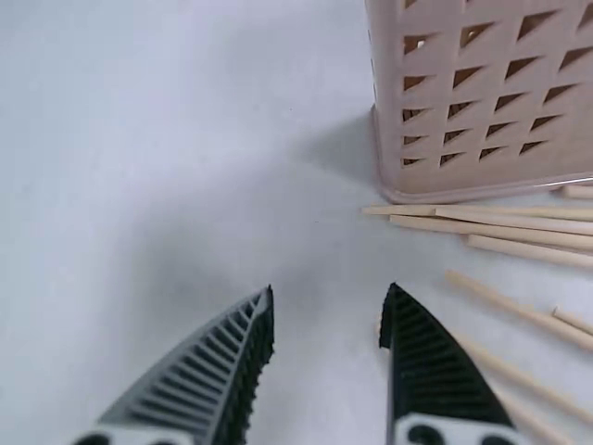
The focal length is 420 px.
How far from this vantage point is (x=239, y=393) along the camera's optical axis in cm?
9.4

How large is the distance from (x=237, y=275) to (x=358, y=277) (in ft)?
0.193

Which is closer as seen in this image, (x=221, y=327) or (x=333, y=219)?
(x=221, y=327)

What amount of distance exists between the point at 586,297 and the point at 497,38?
112 mm

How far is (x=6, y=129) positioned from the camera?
0.295 m

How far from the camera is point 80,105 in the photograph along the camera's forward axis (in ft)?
0.945

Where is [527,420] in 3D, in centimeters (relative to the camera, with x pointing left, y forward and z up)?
(-8.3, 15.1, -7.1)

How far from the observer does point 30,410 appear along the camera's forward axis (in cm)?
19.9

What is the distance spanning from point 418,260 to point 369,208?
0.114 feet

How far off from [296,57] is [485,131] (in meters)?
0.146

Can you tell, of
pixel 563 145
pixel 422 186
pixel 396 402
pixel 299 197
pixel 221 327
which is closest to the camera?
pixel 396 402

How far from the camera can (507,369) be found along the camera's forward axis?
15.9cm

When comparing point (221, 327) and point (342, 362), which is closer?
point (221, 327)

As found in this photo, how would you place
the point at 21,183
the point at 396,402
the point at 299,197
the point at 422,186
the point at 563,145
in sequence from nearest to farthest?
the point at 396,402, the point at 563,145, the point at 422,186, the point at 299,197, the point at 21,183

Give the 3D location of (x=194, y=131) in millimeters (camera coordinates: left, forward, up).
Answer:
(62, 254, 56)

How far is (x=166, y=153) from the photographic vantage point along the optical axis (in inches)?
9.89

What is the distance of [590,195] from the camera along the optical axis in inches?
7.04

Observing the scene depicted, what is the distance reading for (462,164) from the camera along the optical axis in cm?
17.1

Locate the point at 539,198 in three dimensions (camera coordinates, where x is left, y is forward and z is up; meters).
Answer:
(-0.108, 0.187, 0.011)

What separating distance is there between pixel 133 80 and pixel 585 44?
261 millimetres

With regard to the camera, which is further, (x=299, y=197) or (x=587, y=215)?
(x=299, y=197)

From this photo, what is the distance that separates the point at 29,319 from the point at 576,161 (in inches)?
10.71

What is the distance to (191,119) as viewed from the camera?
0.259 meters
